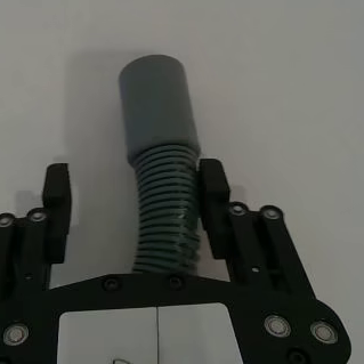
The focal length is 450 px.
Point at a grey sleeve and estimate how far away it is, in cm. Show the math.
Location: (155, 104)
Opposite edges: (122, 111), (190, 102)
Size in the image = √((190 − 122)² + (111 − 102)²) = 69 px
Physical size ≈ 2.6 cm
Distance = focal length × physical size ÷ size in the image = 450 × 2.6 ÷ 69 = 17.0 cm
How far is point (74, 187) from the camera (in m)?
0.171
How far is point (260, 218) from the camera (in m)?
0.149
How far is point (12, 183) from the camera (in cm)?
17.3
